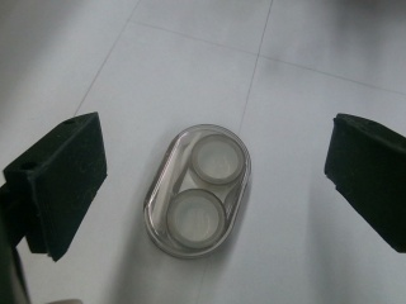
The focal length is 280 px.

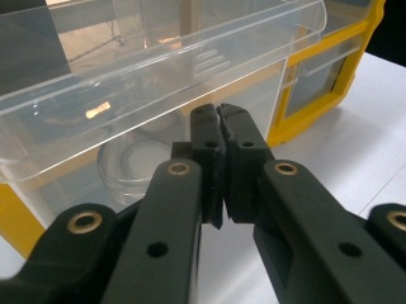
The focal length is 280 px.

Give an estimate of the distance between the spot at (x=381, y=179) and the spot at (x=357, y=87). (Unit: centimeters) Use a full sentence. The estimated distance from the spot at (x=357, y=87) to the spot at (x=381, y=179) is 19.6 cm.
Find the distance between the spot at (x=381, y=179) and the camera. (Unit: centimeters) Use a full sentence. The distance between the lens and the spot at (x=381, y=179) is 30.3 cm.
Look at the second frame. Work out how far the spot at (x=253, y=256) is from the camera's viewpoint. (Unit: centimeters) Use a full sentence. The spot at (x=253, y=256) appears at a camera distance of 23.8 cm.
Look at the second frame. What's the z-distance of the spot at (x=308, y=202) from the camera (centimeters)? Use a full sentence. The spot at (x=308, y=202) lies at roughly 6.8 cm from the camera.
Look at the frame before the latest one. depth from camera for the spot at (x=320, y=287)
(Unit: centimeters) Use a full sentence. Judging by eye, the spot at (x=320, y=287) is 12.9 cm from the camera.
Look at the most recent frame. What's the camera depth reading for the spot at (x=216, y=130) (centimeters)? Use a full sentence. The camera is separated from the spot at (x=216, y=130) by 10.3 cm.
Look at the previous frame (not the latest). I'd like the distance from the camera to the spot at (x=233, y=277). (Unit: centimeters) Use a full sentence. The spot at (x=233, y=277) lies at roughly 12.7 cm from the camera.
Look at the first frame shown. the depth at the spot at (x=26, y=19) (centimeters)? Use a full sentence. The camera is separated from the spot at (x=26, y=19) by 18.1 cm.
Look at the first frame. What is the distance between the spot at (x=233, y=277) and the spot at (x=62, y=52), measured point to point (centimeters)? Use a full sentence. The direct distance between the spot at (x=233, y=277) and the spot at (x=62, y=52) works out to 16.6 cm.
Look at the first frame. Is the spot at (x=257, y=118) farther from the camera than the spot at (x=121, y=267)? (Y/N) Y
